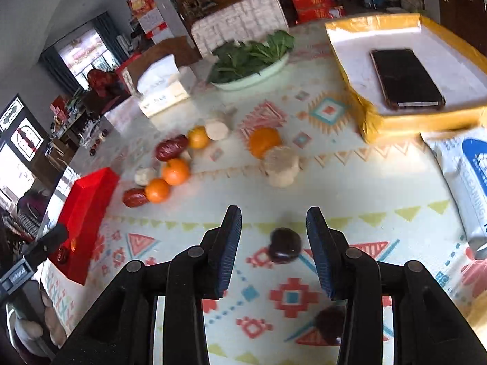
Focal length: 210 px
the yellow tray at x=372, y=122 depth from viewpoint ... 17cm.
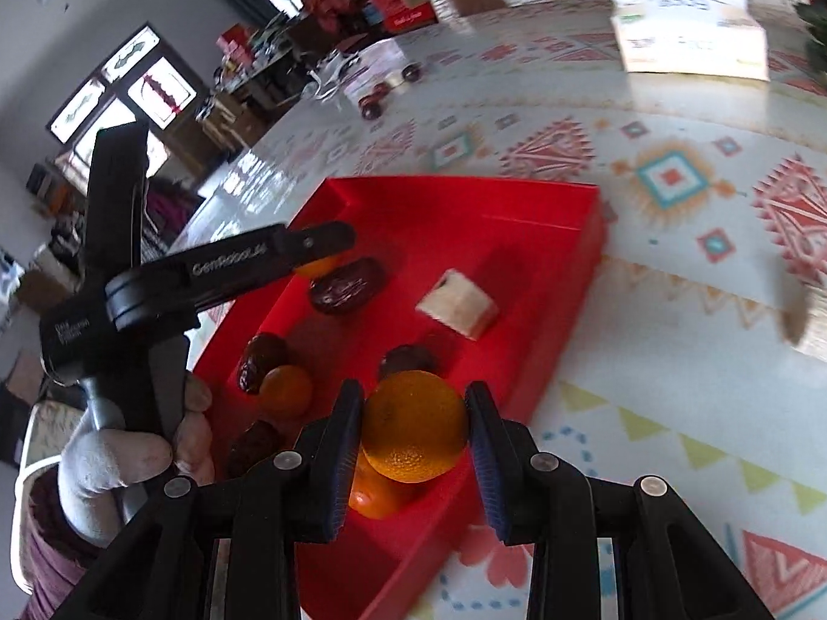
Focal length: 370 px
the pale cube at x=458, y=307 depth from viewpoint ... 17cm.
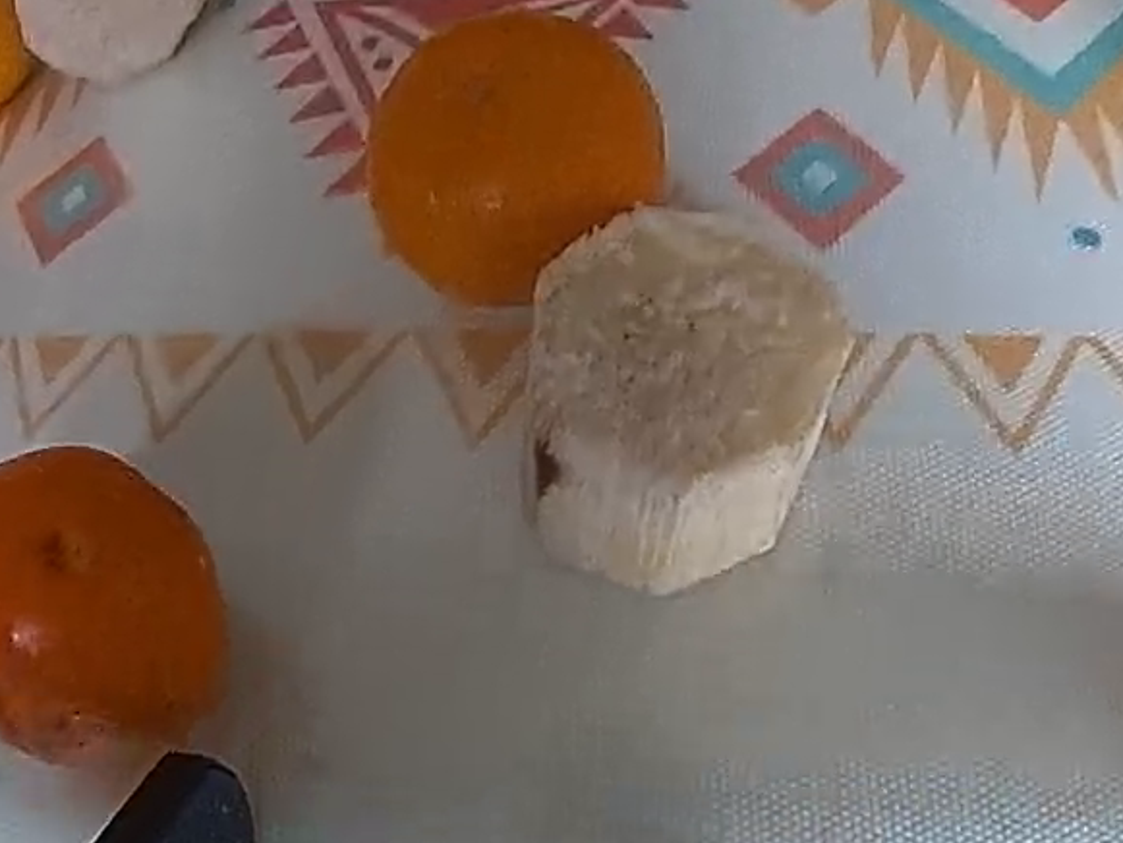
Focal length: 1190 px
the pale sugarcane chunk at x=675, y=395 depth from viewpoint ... 11cm.
